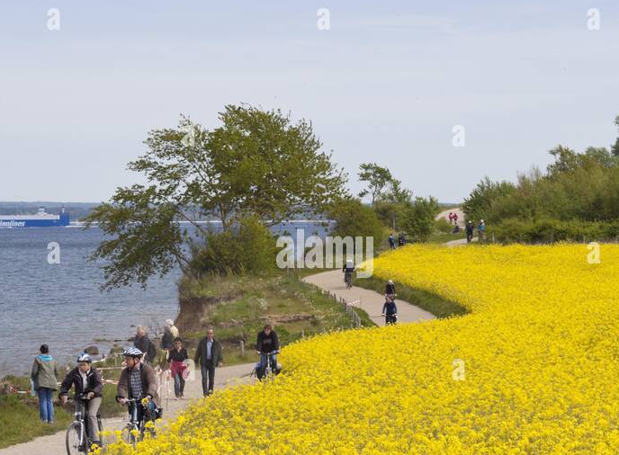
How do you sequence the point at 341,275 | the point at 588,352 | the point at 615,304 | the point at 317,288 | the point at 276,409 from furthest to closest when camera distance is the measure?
the point at 341,275, the point at 317,288, the point at 615,304, the point at 588,352, the point at 276,409

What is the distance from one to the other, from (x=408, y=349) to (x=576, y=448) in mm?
13533

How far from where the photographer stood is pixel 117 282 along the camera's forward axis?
252ft

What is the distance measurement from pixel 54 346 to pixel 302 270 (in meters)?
21.1

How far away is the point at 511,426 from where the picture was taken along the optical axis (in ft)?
58.3

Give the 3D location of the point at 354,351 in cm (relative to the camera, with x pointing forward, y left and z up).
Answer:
(3023, -111, -303)

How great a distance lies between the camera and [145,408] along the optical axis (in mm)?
20805

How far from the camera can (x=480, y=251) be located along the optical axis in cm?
7235

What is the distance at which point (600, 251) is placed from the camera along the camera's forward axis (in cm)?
6653

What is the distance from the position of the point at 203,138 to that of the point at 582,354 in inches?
2046

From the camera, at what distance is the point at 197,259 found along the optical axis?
223 feet

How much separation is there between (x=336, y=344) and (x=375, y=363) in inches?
204

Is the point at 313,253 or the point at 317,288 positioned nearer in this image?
the point at 317,288

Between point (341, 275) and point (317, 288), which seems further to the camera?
point (341, 275)

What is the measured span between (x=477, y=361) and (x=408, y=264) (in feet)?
129

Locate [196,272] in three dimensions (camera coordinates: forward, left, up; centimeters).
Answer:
(6824, 622, -246)

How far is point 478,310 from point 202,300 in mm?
21523

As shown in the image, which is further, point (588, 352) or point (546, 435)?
point (588, 352)

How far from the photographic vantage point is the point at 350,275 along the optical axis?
6153 centimetres

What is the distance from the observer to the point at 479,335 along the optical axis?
103 ft

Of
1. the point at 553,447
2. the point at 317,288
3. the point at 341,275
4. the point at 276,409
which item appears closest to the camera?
the point at 553,447

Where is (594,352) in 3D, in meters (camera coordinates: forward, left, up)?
(28.37, -6.58, -2.89)

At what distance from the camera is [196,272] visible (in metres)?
68.2
